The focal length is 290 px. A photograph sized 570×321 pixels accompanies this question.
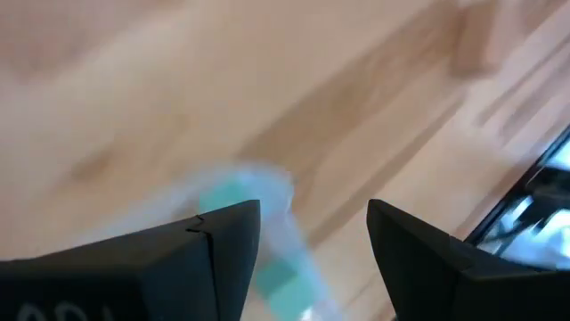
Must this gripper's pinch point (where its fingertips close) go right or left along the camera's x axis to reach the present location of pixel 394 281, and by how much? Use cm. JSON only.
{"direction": "right", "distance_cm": 2.1}

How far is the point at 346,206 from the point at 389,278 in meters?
0.149

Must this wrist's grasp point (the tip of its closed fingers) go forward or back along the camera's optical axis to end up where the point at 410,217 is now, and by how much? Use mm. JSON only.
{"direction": "back", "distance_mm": 22}

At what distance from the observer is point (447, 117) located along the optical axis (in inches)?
10.63

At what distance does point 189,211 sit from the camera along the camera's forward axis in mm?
183

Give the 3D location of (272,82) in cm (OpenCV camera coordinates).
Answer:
(-1.1, -5.4, 19.2)

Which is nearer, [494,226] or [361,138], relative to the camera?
[361,138]

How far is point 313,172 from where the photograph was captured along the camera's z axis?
0.218 metres

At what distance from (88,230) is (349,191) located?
0.587 feet

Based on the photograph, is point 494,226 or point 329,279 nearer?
point 329,279

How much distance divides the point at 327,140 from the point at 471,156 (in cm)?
17.7

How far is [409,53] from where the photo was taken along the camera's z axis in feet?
0.778

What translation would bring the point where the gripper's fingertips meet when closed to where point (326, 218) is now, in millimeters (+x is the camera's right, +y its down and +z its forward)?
(21, 24, 120)

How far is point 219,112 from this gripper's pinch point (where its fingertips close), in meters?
0.103

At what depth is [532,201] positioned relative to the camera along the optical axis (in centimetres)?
33.9

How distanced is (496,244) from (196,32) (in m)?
0.386

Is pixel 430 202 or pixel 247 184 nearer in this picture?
pixel 247 184

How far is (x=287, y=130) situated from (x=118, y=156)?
4.15 inches

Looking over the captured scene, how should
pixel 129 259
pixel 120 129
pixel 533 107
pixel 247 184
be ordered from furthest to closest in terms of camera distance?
pixel 533 107 → pixel 247 184 → pixel 120 129 → pixel 129 259

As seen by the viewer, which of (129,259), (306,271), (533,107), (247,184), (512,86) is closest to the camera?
(129,259)

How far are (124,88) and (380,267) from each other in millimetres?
155

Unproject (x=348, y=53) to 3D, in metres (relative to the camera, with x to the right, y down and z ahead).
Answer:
(0.045, -0.082, 0.213)

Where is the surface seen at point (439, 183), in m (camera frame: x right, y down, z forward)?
(0.148, 0.019, 0.281)

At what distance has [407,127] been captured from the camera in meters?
0.250

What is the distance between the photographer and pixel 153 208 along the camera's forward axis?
0.174 metres

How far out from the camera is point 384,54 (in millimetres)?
227

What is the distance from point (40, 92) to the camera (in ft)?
0.468
